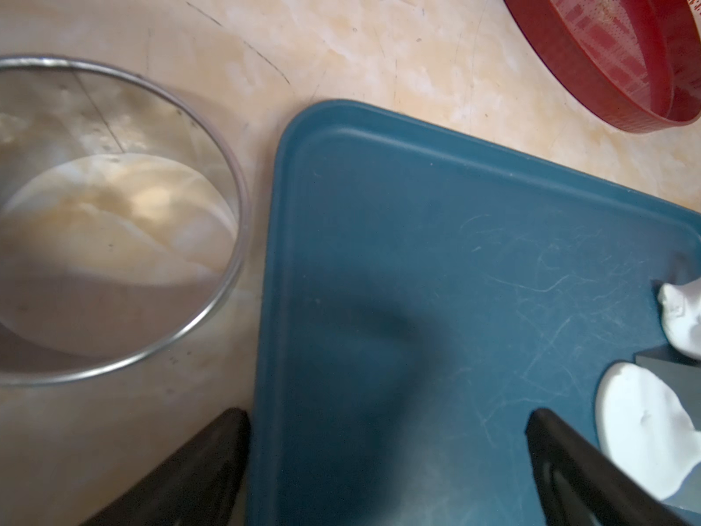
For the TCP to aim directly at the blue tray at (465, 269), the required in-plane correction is 3.9cm right and 2.0cm up.
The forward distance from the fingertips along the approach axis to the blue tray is 6.3cm.
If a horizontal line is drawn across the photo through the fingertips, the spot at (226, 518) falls below it.
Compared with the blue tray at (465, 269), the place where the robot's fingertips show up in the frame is lower.
